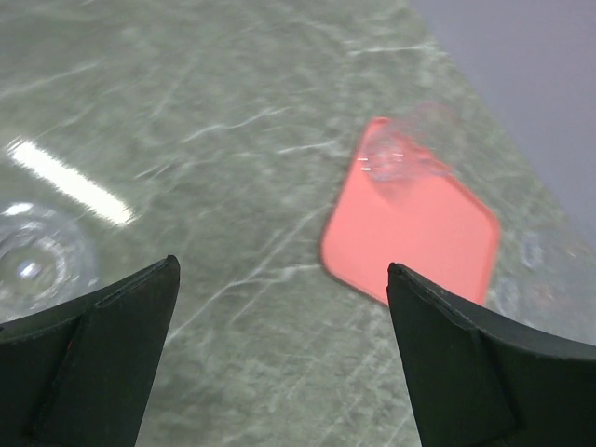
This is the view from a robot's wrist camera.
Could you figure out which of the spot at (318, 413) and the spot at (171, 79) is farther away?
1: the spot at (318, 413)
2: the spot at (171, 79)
1
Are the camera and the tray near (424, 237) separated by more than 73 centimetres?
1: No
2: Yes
1
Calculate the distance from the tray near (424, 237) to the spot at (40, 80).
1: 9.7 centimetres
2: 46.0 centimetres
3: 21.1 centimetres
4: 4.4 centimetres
2
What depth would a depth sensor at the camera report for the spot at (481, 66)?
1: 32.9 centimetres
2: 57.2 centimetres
2
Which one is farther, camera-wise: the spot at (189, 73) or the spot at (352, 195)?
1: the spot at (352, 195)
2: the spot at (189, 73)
1
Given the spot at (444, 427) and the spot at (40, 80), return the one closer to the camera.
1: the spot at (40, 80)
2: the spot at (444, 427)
2
